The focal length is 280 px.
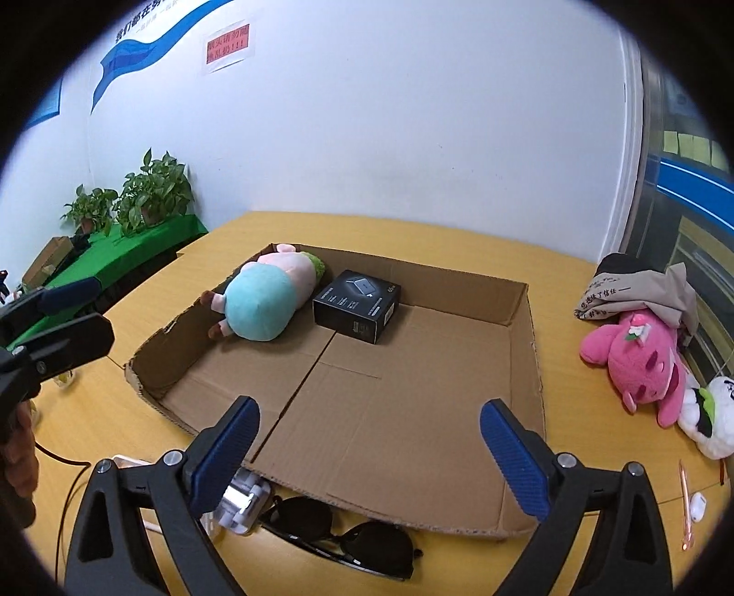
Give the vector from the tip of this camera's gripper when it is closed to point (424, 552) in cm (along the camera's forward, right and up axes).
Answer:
(5.2, 4.8, -17.2)

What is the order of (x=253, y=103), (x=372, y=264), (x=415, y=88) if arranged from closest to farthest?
(x=372, y=264)
(x=415, y=88)
(x=253, y=103)

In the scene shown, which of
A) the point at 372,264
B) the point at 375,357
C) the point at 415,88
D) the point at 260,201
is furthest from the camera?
the point at 260,201

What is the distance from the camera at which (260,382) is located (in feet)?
1.088

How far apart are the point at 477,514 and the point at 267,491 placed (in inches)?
7.94

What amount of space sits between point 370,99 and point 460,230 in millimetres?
501

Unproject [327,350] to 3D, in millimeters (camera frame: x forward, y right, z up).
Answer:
(384, -57, -46)

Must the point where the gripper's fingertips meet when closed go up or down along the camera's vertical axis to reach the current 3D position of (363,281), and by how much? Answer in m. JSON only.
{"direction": "up", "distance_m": 0.092}

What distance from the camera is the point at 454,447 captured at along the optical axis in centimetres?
26.8

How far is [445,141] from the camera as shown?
0.687 meters

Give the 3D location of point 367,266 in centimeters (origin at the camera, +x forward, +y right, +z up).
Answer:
(45.3, -0.2, 8.1)

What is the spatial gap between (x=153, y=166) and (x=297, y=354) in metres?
1.271

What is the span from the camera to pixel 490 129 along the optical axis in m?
0.623

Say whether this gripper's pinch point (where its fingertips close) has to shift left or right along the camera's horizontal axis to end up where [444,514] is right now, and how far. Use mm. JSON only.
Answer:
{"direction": "right", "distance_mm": 70}

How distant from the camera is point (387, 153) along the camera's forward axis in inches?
29.92

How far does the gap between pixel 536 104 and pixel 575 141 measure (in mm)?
161

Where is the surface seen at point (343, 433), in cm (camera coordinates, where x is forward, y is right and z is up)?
(28.4, -2.6, -12.5)

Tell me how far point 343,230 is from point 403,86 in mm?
487

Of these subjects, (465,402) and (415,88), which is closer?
(465,402)

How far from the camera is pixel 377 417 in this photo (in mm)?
301

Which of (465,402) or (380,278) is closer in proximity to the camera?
(465,402)

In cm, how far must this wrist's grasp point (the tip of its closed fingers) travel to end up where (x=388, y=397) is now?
20.4

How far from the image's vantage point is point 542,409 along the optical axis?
0.212 metres

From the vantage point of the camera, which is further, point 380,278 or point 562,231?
point 562,231

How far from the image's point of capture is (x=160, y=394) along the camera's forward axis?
29.3 centimetres

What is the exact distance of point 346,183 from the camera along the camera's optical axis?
0.855 metres

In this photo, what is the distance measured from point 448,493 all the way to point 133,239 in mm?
1421
